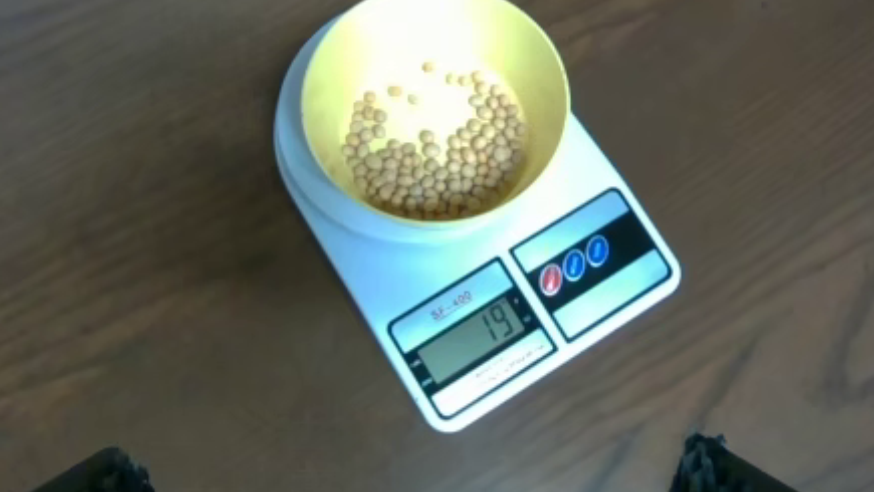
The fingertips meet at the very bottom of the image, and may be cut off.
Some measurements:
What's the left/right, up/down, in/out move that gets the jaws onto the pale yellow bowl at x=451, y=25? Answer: Right by 0.7 in, up by 1.3 in, forward by 10.5 in.
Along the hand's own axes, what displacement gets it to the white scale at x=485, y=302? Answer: Right by 1.4 in, down by 3.6 in, forward by 8.4 in.
